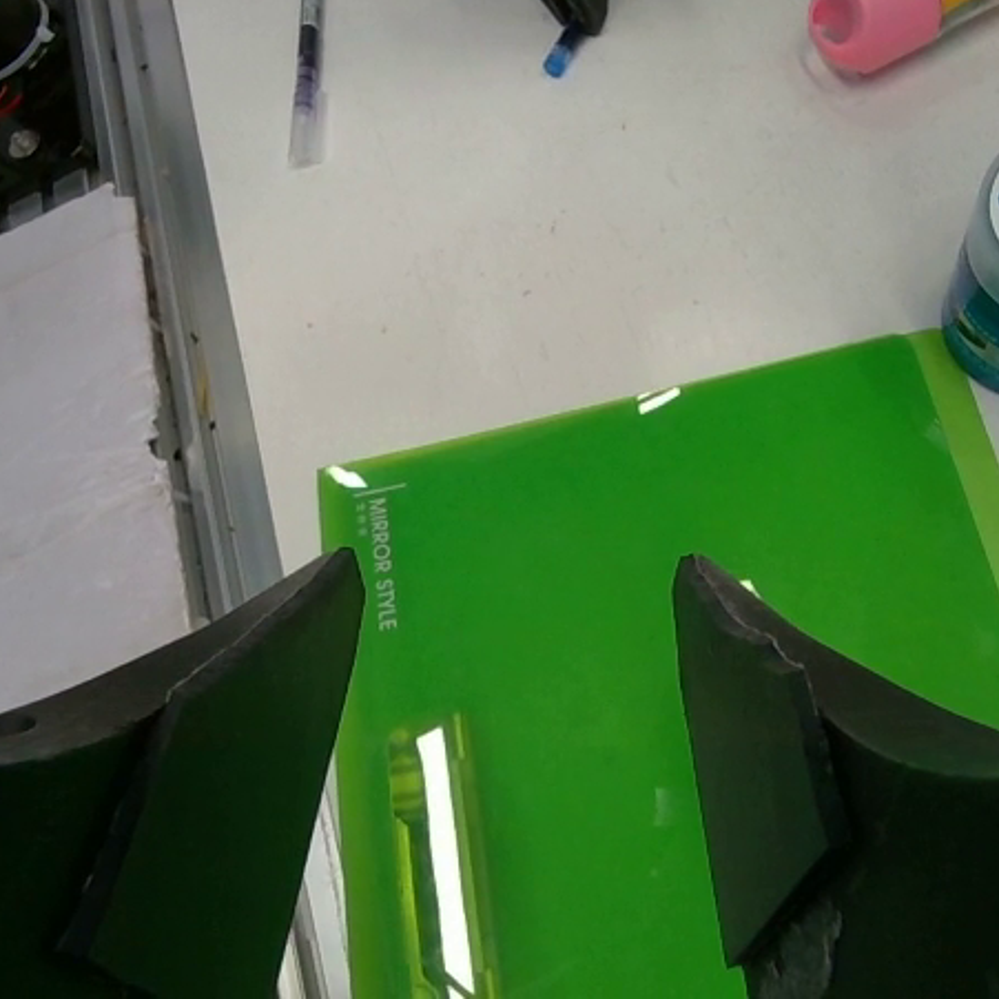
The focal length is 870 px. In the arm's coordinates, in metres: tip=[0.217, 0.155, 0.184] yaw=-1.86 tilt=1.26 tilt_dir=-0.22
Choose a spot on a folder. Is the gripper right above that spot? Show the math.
Folder: at (596, 645)
Going straight down, the gripper lands at: (645, 694)
Offset right in the picture ≈ -0.016 m
Offset up in the picture ≈ 0.018 m
Picture right, in the arm's axes = (cos(yaw), sin(yaw)) = (cos(-1.86), sin(-1.86)) = (-0.285, -0.958)
Picture up, in the arm's axes = (-sin(yaw), cos(yaw)) = (0.958, -0.285)
Move = offset right * picture right + offset up * picture up = -0.016 * (-0.285, -0.958) + 0.018 * (0.958, -0.285) = (0.022, 0.010) m
Goal = tip + move = (0.217, 0.155) + (0.022, 0.010) = (0.239, 0.165) m
Length of the move = sqrt(0.022^2 + 0.010^2) = 0.024 m
Lined up (within 0.02 m)? 0.024 >= 0.02, so no
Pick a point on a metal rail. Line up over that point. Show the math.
Metal rail: at (176, 269)
Going straight down, the gripper lands at: (645, 694)
Offset right in the picture ≈ -0.231 m
Offset up in the picture ≈ 0.217 m
Picture right, in the arm's axes = (cos(yaw), sin(yaw)) = (cos(-1.86), sin(-1.86)) = (-0.285, -0.958)
Picture up, in the arm's axes = (-sin(yaw), cos(yaw)) = (0.958, -0.285)
Move = offset right * picture right + offset up * picture up = -0.231 * (-0.285, -0.958) + 0.217 * (0.958, -0.285) = (0.274, 0.159) m
Goal = tip + move = (0.217, 0.155) + (0.274, 0.159) = (0.491, 0.314) m
Length of the move = sqrt(0.274^2 + 0.159^2) = 0.317 m
Lined up before the move (within 0.02 m)? 0.317 >= 0.02, so no
